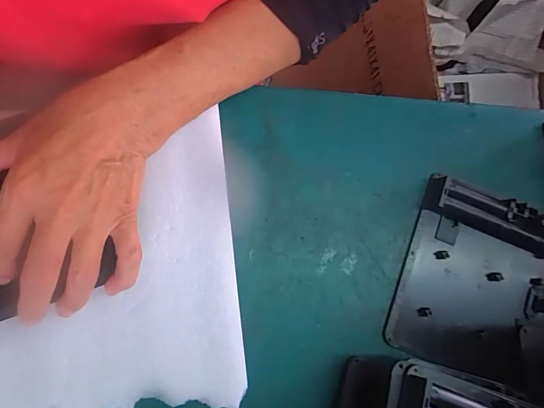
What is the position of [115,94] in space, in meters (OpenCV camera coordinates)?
(-0.094, -0.065, 0.225)

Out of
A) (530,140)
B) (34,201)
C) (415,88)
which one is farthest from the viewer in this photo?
(415,88)

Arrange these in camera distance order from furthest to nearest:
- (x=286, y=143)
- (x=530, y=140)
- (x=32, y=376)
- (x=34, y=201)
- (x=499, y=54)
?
(x=499, y=54), (x=530, y=140), (x=286, y=143), (x=32, y=376), (x=34, y=201)

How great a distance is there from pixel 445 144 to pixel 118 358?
29.0cm

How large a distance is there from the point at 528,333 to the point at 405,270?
0.300 feet

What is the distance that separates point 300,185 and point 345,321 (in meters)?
0.10

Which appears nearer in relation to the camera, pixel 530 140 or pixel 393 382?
pixel 393 382

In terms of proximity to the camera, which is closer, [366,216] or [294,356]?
[294,356]

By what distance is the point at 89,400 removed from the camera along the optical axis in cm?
24.9

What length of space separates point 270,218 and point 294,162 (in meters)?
0.05

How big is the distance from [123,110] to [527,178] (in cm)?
30.1

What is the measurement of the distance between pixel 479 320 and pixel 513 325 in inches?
0.93

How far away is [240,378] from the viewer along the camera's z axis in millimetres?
270

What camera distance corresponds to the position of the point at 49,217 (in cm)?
20.6

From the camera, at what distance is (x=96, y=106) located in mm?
221

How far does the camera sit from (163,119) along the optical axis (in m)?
0.24

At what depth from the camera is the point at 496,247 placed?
0.33m

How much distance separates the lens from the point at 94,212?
0.22 meters

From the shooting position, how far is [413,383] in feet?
0.82

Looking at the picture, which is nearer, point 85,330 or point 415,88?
point 85,330

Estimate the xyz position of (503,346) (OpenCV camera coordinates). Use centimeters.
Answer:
(15.6, 9.8, 31.3)

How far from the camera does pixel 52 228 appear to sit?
20.7 centimetres

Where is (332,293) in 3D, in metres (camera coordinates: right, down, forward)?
(0.041, 0.064, 0.302)
